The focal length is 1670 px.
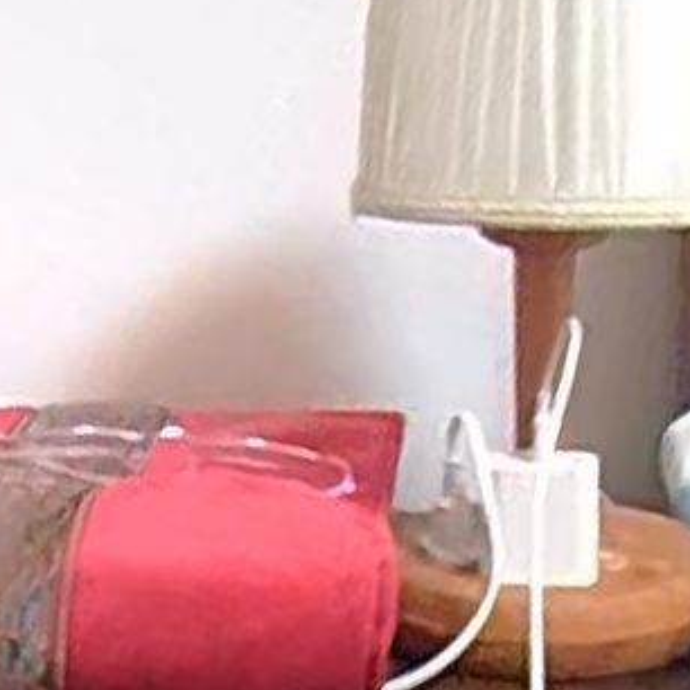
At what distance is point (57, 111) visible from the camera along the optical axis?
0.770 m

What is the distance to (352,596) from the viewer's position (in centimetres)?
51.2

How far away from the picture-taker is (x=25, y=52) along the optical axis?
0.759 m

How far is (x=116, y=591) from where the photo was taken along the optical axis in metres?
0.515

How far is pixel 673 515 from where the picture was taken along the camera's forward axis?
27.07 inches

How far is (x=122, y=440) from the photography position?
0.608 m

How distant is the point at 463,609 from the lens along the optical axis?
1.936ft

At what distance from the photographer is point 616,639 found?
579mm

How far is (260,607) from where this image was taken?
1.669 feet
